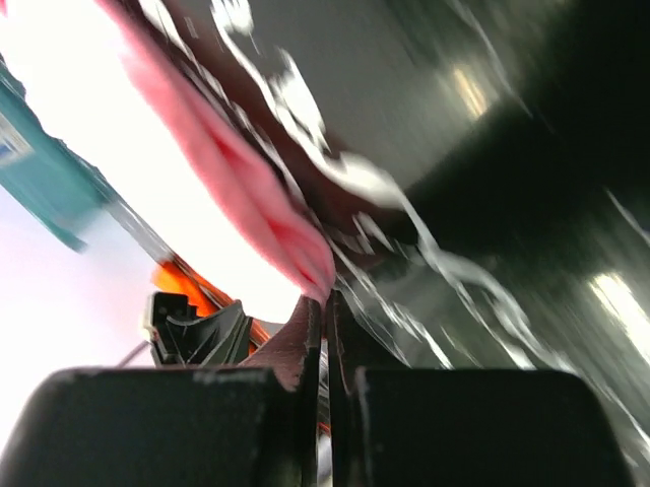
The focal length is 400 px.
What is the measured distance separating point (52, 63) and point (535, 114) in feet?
0.611

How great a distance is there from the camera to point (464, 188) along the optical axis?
0.287 ft

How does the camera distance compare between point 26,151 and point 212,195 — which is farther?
point 26,151

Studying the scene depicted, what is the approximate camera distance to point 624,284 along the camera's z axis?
7.6 cm

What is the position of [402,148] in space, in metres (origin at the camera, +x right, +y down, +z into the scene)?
(0.017, -0.023, 0.092)

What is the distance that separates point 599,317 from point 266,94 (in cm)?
10.2

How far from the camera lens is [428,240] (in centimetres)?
11.0

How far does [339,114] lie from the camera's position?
0.099 m

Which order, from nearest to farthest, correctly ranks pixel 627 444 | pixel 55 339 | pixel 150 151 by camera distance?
pixel 627 444, pixel 150 151, pixel 55 339

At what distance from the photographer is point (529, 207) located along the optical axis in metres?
0.079

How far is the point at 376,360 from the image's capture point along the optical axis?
3.28 inches

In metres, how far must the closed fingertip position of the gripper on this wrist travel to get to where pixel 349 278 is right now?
0.020

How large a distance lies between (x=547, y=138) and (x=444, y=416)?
0.055m

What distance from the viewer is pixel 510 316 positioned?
0.107 metres

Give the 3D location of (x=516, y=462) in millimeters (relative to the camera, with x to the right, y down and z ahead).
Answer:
(14, 16, 30)

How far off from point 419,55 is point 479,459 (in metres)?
0.067

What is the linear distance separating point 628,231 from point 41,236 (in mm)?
862

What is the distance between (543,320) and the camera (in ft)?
0.325

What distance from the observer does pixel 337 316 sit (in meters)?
0.114

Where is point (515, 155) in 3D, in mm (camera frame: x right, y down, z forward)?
(35, -17, 73)

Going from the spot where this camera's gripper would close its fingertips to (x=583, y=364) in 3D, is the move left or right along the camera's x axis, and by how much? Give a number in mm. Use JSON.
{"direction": "right", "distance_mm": 67}

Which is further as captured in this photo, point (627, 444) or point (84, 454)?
point (627, 444)

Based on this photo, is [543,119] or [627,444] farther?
[627,444]

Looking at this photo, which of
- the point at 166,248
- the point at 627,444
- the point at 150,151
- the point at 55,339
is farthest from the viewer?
the point at 55,339

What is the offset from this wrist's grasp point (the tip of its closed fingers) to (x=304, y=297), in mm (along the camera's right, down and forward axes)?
(-7, -2, -13)

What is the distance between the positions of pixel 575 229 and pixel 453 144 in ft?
0.093

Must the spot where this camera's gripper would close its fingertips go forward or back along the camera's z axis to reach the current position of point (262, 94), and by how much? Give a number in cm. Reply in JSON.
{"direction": "back", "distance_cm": 3.2}
